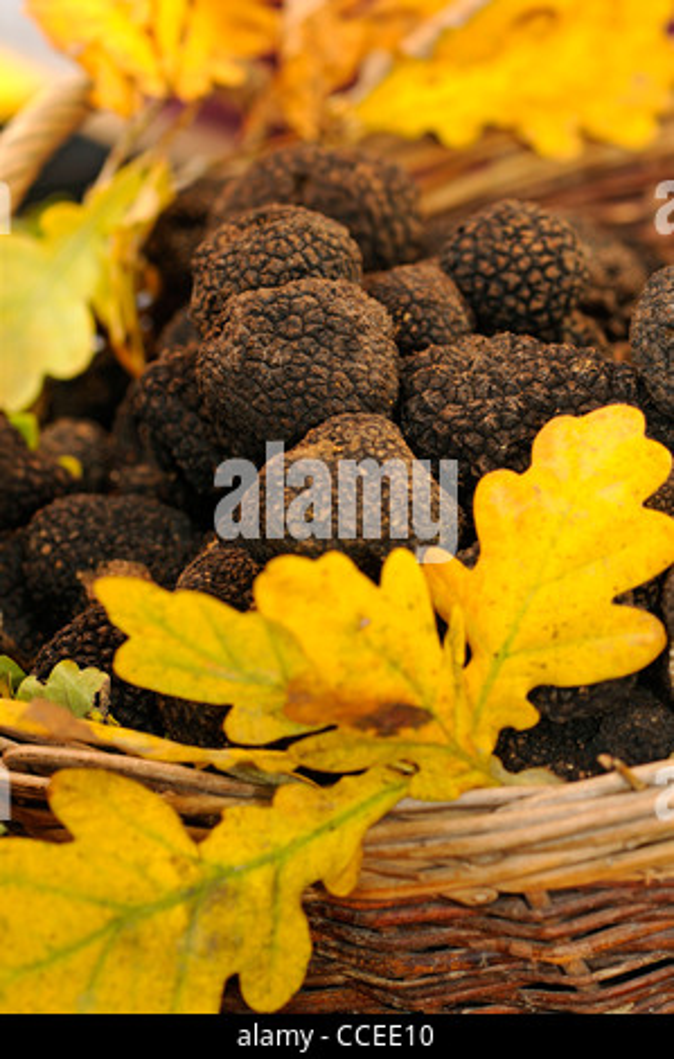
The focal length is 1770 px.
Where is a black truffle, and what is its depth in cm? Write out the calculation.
Location: (501, 397)
Edges: (402, 417), (634, 372)
Apparent size = √((634 - 402)² + (417 - 372)²) = 236 px
Physical size ≈ 5.0 cm
Depth = focal length × physical size / apparent size = 1770 × 5.0 / 236 = 37.5 cm
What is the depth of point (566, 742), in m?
0.353
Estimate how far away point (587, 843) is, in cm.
32.0
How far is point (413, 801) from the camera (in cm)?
32.5
